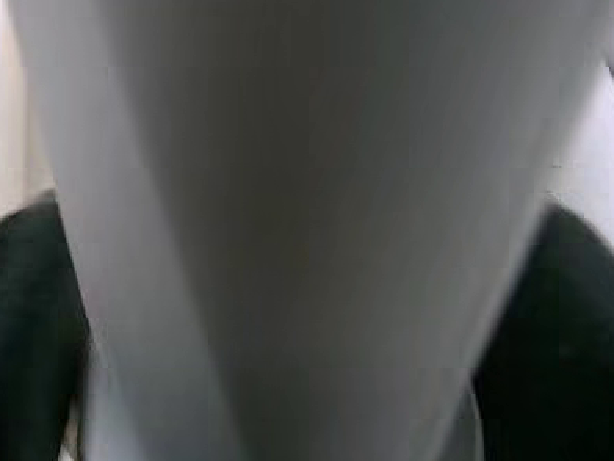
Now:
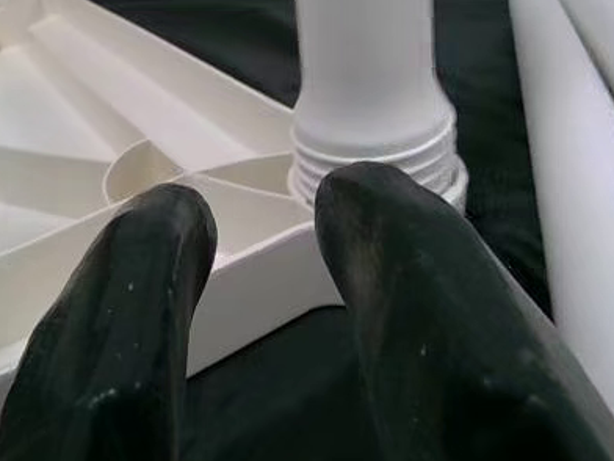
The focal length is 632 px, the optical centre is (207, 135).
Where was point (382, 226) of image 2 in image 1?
on the gripper
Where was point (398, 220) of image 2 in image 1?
on the gripper
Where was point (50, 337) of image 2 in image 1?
on the gripper
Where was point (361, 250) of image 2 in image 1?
on the gripper
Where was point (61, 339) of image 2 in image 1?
on the gripper
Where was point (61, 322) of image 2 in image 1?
on the gripper
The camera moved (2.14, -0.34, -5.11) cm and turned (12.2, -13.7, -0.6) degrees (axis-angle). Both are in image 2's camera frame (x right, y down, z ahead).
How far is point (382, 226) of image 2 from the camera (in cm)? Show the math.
In image 1: it moves with the camera, so can't triangulate
Estimated depth ≈ 7.6 cm
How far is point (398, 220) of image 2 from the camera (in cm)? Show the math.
In image 1: it moves with the camera, so can't triangulate
Estimated depth ≈ 7.4 cm
